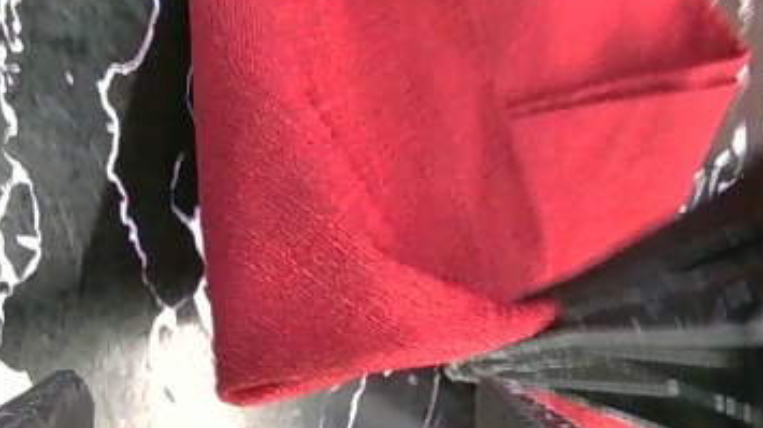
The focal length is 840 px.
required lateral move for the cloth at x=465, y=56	right
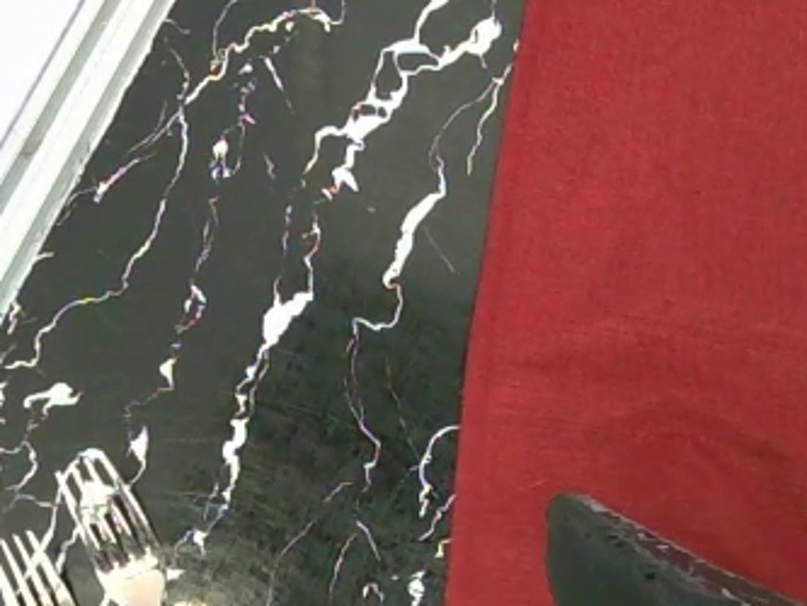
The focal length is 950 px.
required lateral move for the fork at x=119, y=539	left
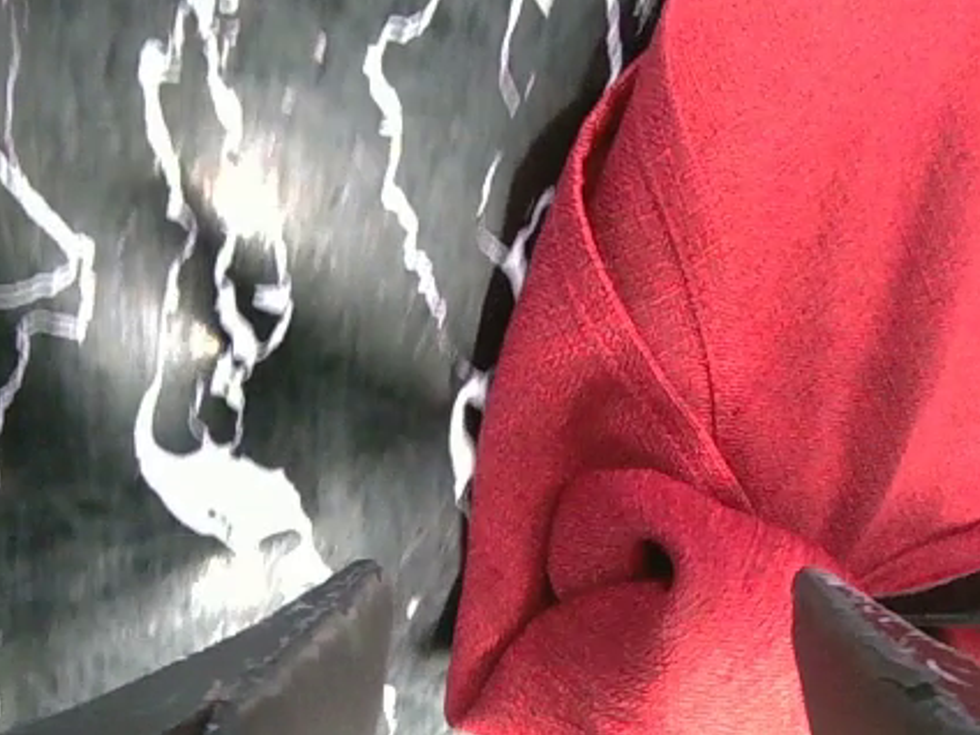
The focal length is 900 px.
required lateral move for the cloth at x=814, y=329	right
